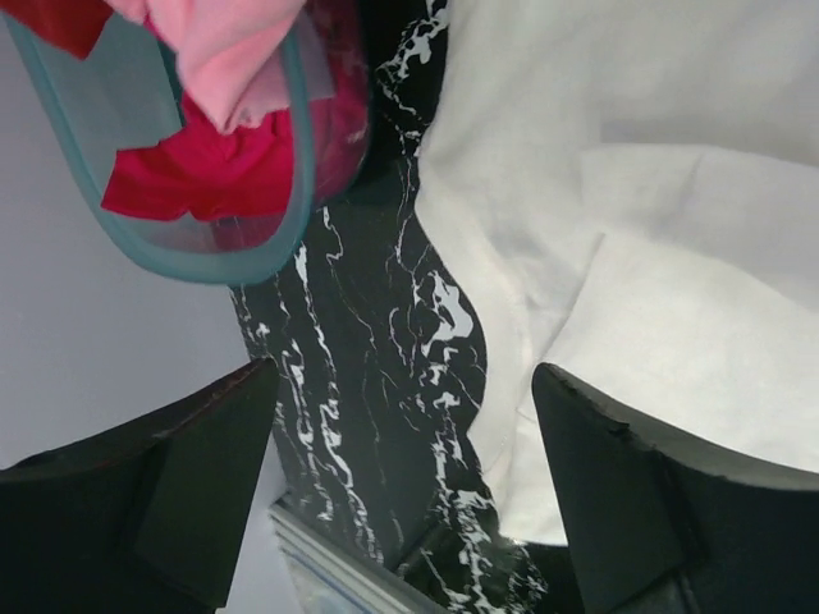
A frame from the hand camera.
moving the white fabric @ (530, 198) right: does that increase its distance from the gripper? Yes or no?
yes
For a robot that picked up the white fabric @ (530, 198), which way would it carry it to reach the cloth @ (72, 24), left or right in the frame?
left
Going by the picture alone, is the cloth @ (72, 24) up or down from the white fabric @ (530, 198)? One word.
up
